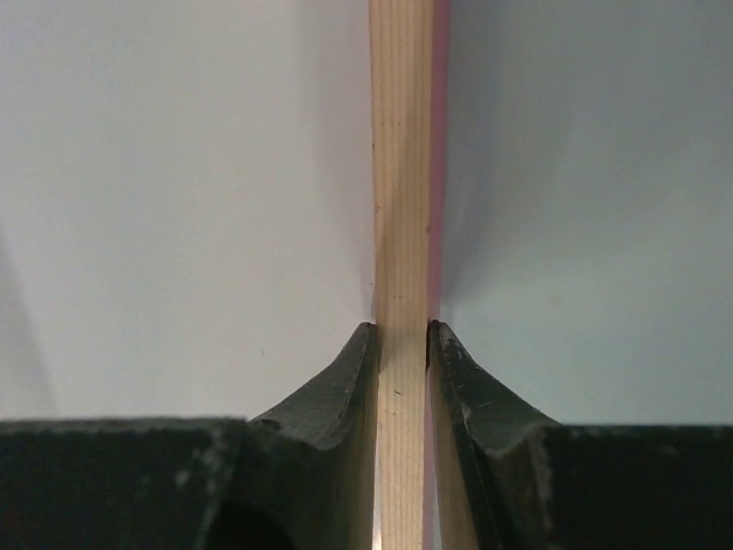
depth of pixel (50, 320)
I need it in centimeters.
20.8 cm
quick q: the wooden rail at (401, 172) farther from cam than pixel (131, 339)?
no
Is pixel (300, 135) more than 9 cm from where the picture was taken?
yes
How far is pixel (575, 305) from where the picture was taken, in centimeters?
14.3 cm
